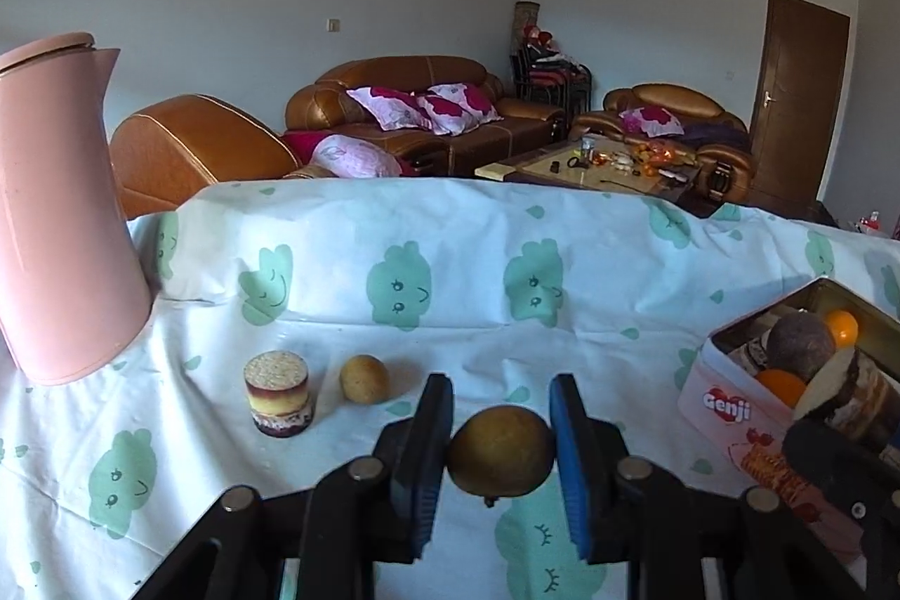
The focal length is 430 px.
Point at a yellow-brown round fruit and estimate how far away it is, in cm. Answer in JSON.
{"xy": [502, 452], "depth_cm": 9.7}
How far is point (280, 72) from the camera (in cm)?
209.9
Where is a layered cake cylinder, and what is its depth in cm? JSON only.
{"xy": [279, 393], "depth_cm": 17.3}
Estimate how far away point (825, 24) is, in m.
2.71
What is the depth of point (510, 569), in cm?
13.8
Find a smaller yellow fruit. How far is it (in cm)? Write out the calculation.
Position in the image: (365, 379)
Opposite edges: (362, 355), (367, 405)
Span in the image = sqrt((367 - 362)**2 + (405 - 355)**2) = 50 px
Actual span ~ 2.5 cm
Distance from the camera = focal length * actual span / span in the image = 430 * 2.5 / 50 = 21.5 cm
